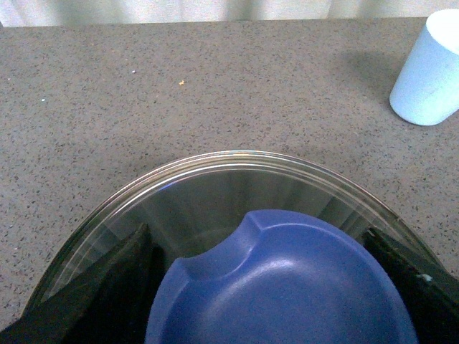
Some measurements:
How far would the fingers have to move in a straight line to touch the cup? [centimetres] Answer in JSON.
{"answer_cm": 24.2}
